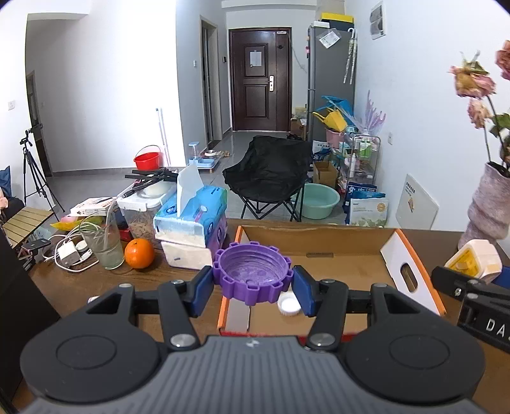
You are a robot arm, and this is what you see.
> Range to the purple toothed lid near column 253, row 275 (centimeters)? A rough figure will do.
15 cm
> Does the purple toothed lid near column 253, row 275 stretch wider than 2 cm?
yes
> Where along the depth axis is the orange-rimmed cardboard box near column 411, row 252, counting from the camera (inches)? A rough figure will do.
14 in
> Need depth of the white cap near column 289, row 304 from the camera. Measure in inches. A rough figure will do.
14 in
